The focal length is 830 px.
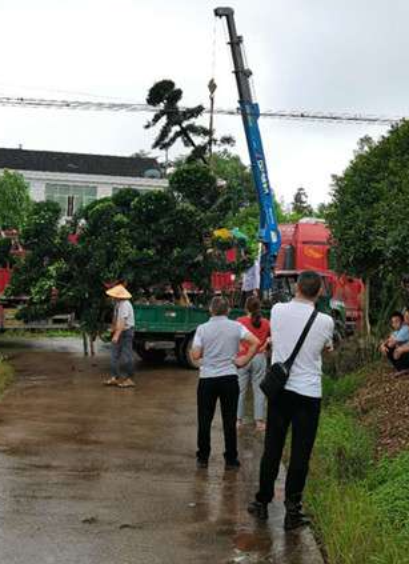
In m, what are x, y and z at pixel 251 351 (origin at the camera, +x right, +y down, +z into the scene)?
(0.45, 0.67, 8.07)

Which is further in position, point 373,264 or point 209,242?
point 209,242

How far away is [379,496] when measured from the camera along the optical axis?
596 cm

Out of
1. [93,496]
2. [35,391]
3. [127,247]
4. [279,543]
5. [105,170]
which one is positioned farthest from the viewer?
[105,170]

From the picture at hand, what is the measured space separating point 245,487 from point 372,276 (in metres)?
8.34

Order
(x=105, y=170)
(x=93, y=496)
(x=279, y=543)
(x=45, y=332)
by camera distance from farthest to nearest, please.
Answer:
(x=105, y=170), (x=45, y=332), (x=93, y=496), (x=279, y=543)

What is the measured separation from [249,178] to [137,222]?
43.2 m

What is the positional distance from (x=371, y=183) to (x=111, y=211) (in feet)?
18.4

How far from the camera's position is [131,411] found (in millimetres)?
11020

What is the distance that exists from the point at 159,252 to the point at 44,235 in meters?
2.59

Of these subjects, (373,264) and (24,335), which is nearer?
(373,264)

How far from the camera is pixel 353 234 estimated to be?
13200mm

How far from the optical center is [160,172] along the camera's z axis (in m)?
53.1

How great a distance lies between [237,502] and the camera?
6596 mm

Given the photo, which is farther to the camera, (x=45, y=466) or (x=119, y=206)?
(x=119, y=206)

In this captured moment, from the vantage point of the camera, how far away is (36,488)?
6.72m

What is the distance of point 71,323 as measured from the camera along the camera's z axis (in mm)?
18574

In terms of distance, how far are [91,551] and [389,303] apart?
10.1 metres

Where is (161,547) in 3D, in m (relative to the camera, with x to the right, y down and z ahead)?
(-0.27, 1.67, 5.34)

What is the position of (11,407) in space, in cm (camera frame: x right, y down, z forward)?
(-256, 166, 1105)

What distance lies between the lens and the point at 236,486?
7.11 meters

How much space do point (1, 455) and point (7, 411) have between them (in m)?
2.82

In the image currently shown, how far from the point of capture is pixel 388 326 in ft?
48.5
